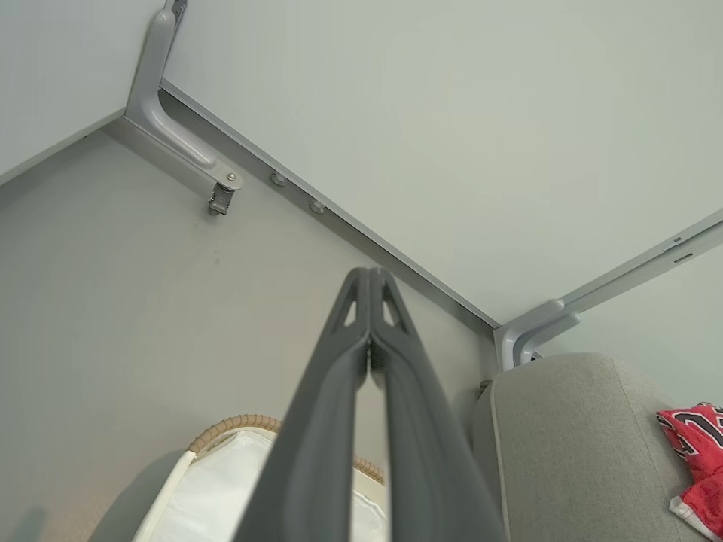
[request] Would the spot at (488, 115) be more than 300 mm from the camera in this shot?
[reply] yep
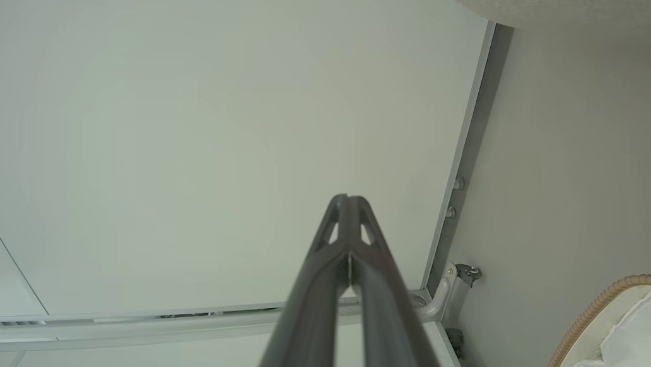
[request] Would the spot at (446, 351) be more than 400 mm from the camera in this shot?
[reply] yep
